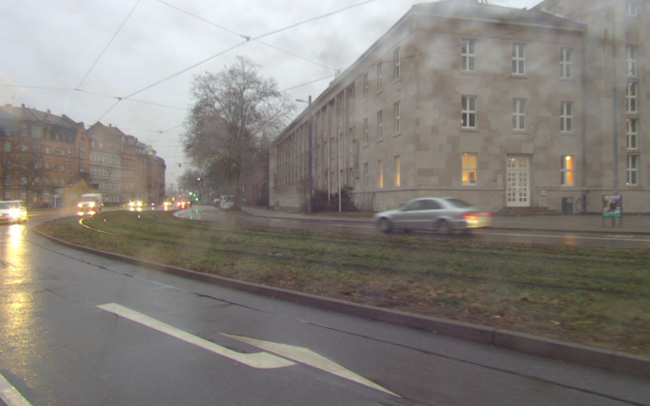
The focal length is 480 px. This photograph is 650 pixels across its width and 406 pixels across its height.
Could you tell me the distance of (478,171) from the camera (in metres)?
29.8

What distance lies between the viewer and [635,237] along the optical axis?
15.8 meters

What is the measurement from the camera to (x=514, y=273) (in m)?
8.49

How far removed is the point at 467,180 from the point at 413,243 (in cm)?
2059

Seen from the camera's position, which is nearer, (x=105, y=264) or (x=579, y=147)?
(x=105, y=264)

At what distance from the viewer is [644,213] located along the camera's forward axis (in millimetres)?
30848

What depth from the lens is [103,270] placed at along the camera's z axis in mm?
10070

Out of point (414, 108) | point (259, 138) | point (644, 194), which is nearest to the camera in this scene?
point (414, 108)

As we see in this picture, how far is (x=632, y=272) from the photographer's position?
8.48 m

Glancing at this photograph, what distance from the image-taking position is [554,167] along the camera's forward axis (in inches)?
1221

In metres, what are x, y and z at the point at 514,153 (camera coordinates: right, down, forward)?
(12.10, -3.05, 30.33)

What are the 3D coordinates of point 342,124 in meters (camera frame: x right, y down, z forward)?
(1.71, -7.35, 45.43)

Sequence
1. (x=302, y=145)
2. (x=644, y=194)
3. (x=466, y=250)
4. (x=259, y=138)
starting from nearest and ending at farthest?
(x=466, y=250) → (x=644, y=194) → (x=259, y=138) → (x=302, y=145)

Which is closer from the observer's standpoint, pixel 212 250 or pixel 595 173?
pixel 212 250

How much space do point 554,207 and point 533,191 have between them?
5.76ft

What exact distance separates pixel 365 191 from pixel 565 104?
15.3 meters

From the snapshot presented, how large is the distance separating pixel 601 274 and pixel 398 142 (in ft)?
77.5

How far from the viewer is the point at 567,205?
30.0 meters

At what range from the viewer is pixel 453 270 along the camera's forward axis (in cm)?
884

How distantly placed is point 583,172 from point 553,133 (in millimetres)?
3393

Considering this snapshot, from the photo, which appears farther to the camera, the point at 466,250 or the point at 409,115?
the point at 409,115

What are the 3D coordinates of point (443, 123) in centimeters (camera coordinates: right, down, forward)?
(726, -476, 2913)

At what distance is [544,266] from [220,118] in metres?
46.9
